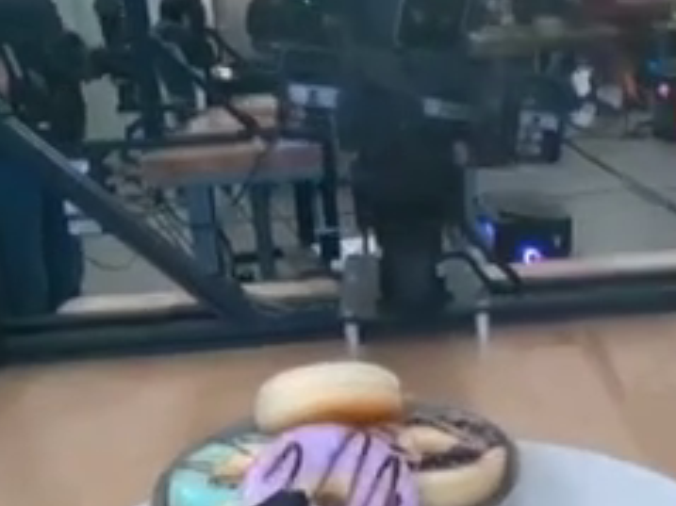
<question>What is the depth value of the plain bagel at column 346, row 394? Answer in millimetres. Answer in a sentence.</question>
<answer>The plain bagel at column 346, row 394 is at a depth of 494 mm.</answer>
